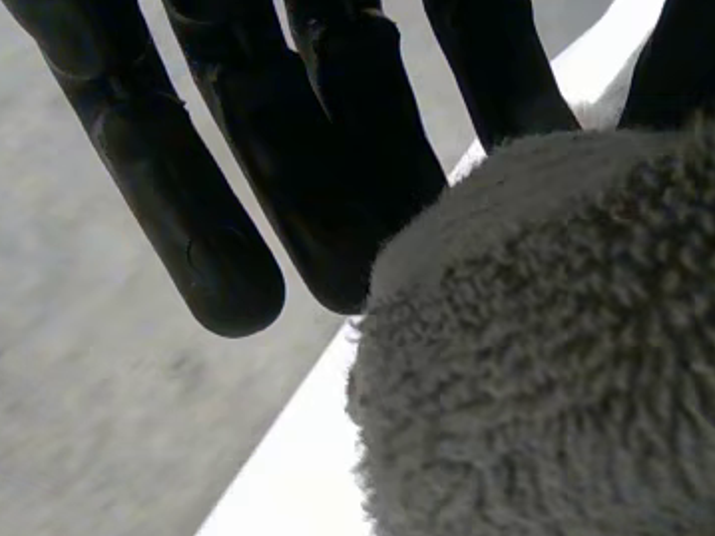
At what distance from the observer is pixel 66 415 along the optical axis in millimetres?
509

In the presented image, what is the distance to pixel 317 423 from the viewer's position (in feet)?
1.485

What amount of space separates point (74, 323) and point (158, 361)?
2.30 inches

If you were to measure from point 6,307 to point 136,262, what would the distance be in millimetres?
89

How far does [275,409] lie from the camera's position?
0.576 meters

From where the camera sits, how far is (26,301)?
52.5 cm

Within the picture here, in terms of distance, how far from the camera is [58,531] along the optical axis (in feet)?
1.579

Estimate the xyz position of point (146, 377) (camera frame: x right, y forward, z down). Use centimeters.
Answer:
(-14.1, 54.2, 7.5)

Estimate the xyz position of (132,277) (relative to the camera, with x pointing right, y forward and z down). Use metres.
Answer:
(-0.155, 0.565, 0.008)

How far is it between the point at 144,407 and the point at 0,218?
154 millimetres

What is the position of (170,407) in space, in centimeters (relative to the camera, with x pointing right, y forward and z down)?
(-12.6, 54.1, 9.5)

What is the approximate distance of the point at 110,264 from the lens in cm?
56.1

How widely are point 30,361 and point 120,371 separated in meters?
0.054

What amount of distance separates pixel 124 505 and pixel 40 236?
18.7cm

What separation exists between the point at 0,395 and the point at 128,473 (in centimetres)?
9.0

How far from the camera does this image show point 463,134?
2.572 feet

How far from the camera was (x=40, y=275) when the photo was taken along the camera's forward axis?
535mm

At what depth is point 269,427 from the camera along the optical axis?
0.570 metres
